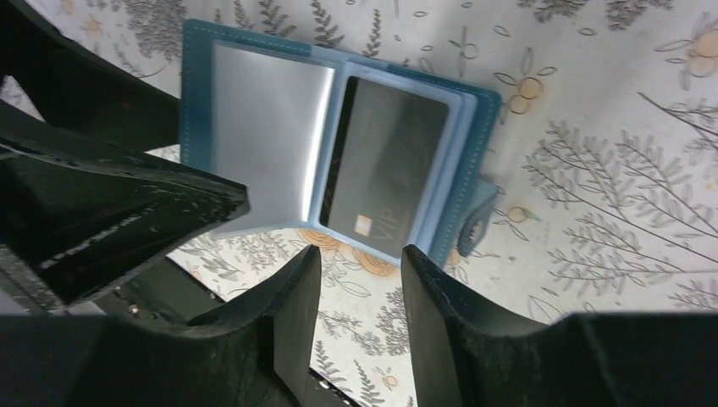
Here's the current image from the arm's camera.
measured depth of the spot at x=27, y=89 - 16.7 cm
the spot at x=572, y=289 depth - 17.7 cm
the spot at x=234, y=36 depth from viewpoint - 16.7 cm
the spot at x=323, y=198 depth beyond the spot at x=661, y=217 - 5.6 cm
